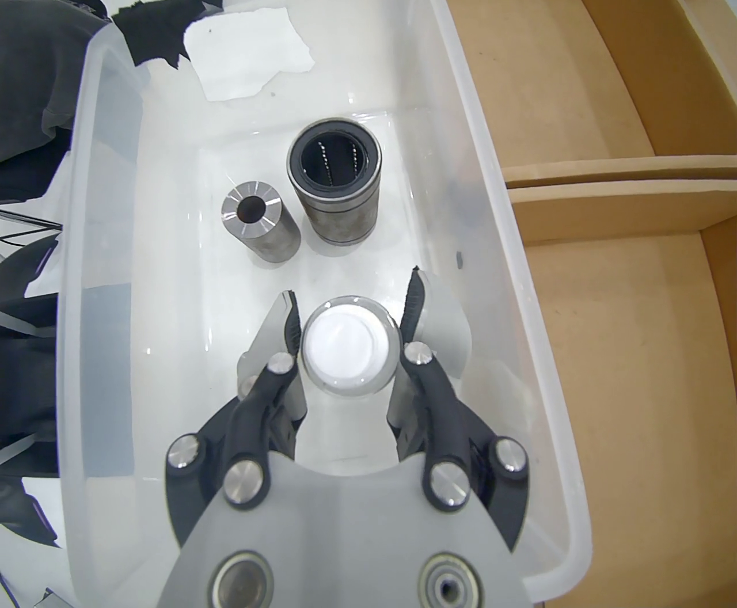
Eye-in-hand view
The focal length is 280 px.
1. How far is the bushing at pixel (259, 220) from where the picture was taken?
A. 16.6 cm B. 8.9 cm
A. 16.6 cm
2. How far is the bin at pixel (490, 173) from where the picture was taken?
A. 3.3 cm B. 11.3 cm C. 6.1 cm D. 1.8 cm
B. 11.3 cm
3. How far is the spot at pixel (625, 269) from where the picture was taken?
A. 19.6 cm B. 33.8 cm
A. 19.6 cm
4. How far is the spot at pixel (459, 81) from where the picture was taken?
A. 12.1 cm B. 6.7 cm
A. 12.1 cm
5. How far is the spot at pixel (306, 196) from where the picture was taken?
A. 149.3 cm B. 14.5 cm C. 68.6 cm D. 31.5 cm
B. 14.5 cm
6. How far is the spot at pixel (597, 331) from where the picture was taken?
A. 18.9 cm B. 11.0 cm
A. 18.9 cm
